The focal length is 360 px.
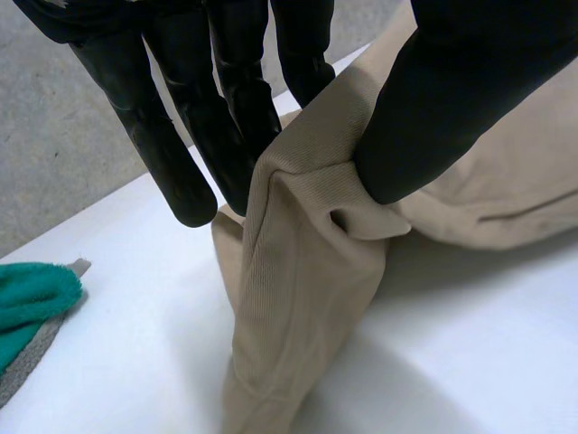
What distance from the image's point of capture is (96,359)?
0.878 ft

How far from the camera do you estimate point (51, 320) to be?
324 mm

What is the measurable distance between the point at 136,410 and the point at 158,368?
2.8cm

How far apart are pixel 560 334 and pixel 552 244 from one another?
54 millimetres

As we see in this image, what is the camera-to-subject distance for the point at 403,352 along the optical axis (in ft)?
0.565

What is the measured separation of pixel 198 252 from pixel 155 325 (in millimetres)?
83

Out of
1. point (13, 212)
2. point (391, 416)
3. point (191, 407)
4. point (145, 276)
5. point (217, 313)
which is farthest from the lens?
point (13, 212)

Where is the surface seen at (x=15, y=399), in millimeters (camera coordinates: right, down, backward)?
(-205, 134, -263)

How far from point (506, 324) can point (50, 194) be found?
665 millimetres

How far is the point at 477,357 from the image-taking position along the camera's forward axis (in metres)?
0.159

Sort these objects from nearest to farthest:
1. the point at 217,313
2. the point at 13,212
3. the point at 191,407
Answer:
the point at 191,407
the point at 217,313
the point at 13,212

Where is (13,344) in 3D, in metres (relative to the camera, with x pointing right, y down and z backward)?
(-0.231, 0.105, -0.294)

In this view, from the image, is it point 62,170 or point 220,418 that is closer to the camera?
point 220,418

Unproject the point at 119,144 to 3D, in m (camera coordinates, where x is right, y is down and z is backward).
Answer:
(-0.298, -0.133, -0.618)

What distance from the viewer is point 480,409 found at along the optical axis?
143mm

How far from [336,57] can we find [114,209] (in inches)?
22.93

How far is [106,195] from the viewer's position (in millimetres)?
630

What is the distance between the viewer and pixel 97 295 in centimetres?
34.6

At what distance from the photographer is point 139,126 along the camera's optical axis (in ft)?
0.376

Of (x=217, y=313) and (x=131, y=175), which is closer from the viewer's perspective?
(x=217, y=313)

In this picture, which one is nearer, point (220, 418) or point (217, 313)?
point (220, 418)

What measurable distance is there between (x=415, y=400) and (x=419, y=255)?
0.086 metres

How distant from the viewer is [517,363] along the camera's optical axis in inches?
5.94
